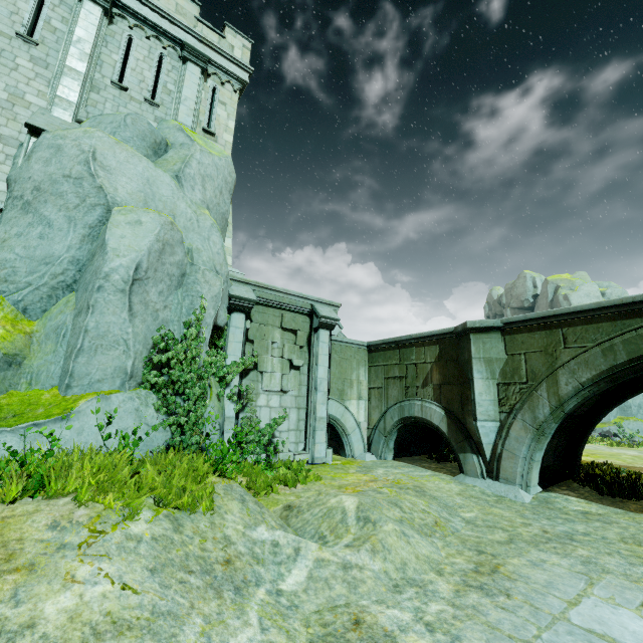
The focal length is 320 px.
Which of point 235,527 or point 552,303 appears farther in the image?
point 552,303

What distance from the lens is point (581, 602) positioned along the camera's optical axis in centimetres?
404

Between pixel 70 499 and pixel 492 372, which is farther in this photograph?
pixel 492 372

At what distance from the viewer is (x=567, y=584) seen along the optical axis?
4445 millimetres

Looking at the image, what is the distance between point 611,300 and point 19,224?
14.1m

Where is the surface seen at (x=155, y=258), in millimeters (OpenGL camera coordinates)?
(-3687, 1392, -7129)

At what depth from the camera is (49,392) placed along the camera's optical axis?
6230mm

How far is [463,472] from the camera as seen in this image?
10.0 meters

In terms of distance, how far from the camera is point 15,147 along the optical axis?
834cm

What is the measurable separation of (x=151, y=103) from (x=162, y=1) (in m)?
4.28

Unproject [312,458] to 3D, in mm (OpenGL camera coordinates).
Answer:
(-298, -4792, -11234)

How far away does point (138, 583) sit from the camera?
9.85 ft

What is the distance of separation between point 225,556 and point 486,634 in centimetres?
301

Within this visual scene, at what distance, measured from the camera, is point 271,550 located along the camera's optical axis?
4.43 metres

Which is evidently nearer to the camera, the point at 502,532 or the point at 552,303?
the point at 502,532

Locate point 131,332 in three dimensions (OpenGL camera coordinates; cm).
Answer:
(-390, -22, -659)

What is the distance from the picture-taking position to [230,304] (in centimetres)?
1016

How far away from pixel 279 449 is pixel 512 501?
6.83 m

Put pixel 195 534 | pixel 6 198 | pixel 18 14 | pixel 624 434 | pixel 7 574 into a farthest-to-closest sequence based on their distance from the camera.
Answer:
1. pixel 624 434
2. pixel 18 14
3. pixel 6 198
4. pixel 195 534
5. pixel 7 574

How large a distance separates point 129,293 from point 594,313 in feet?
35.9

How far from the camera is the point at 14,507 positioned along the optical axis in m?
3.37

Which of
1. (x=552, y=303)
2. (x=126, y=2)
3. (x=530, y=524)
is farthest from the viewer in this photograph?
(x=552, y=303)

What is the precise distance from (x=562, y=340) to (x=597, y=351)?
84 cm
